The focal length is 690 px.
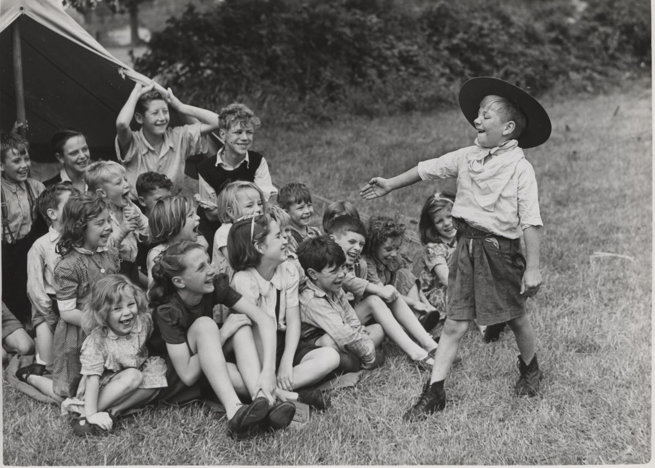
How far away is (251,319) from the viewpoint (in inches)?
147

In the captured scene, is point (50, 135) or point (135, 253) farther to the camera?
point (50, 135)

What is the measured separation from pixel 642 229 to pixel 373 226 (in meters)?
3.37

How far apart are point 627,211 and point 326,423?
5.03 metres

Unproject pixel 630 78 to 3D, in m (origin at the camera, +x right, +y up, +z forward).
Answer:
(7.09, 3.64, 16.06)

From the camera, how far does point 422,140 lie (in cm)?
996

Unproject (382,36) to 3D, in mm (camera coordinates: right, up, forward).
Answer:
(1051, 3750, 13008)

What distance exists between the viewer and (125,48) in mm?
12039

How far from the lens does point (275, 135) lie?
32.1 ft

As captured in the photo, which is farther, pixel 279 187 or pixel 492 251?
pixel 279 187

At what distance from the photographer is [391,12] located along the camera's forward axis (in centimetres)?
1360

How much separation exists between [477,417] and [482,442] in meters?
0.23

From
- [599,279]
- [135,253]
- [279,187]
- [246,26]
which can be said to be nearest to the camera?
[135,253]

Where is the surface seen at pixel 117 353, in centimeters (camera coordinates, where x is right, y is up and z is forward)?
(-107, -61, 351)

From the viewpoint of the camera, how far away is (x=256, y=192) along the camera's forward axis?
4.34m

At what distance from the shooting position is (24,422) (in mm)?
3551

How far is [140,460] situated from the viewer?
3270mm

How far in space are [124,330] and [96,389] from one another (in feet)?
1.06

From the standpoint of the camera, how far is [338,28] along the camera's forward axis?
1199 cm

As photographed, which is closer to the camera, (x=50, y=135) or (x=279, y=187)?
(x=50, y=135)

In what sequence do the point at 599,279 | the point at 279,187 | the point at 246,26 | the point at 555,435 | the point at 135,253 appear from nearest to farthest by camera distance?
the point at 555,435, the point at 135,253, the point at 599,279, the point at 279,187, the point at 246,26

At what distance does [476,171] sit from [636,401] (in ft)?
5.11

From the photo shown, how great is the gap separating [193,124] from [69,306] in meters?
2.24
